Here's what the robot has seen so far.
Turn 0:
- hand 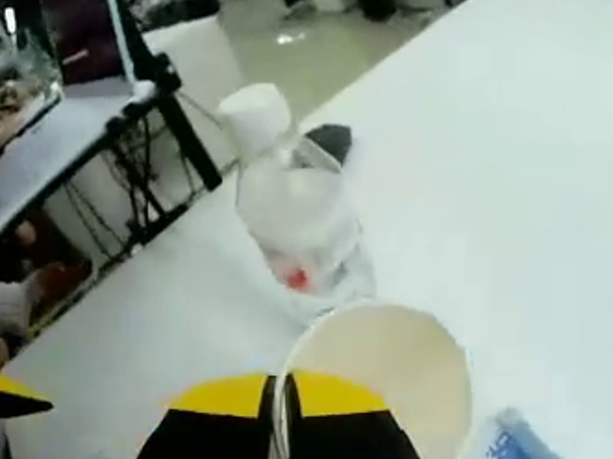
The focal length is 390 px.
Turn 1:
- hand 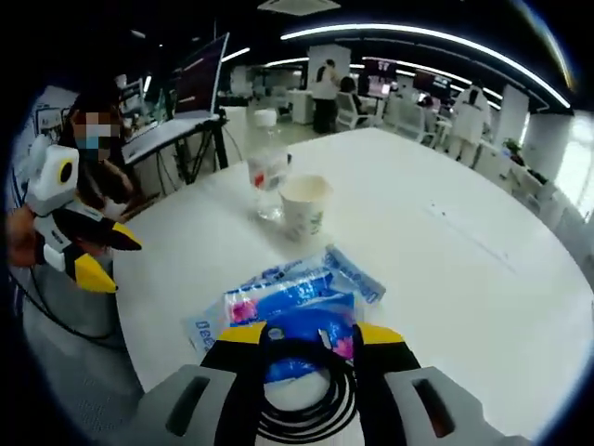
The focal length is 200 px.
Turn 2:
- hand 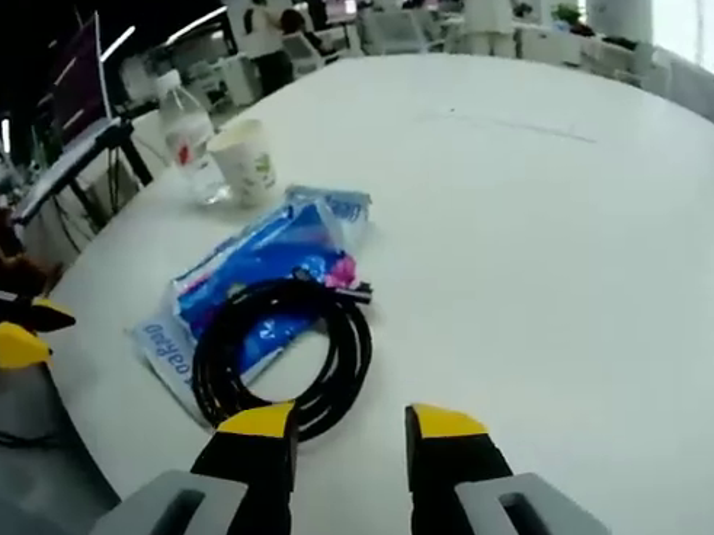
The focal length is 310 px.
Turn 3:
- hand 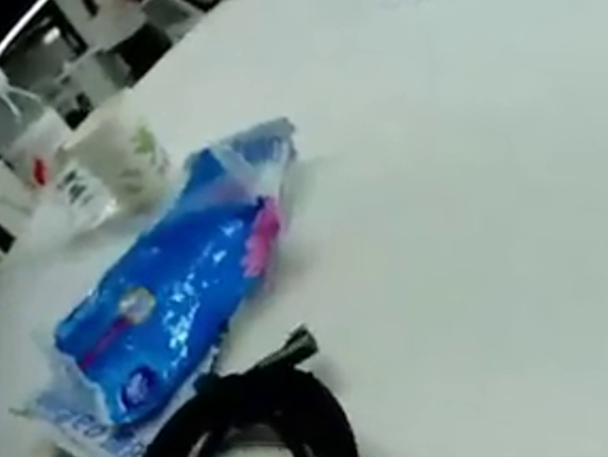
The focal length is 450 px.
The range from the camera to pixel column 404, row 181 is 22 centimetres.
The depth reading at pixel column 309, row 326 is 19 centimetres.
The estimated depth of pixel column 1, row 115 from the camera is 31 centimetres.
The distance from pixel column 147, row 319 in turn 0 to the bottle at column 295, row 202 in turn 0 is 24 centimetres.
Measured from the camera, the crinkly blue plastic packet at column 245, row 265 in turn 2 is 21 centimetres away.
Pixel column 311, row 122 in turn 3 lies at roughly 32 centimetres from the camera.
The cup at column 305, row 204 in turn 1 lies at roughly 24 centimetres from the camera.
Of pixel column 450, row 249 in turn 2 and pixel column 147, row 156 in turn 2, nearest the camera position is pixel column 450, row 249 in turn 2.
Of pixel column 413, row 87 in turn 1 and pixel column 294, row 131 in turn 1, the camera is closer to pixel column 413, row 87 in turn 1.
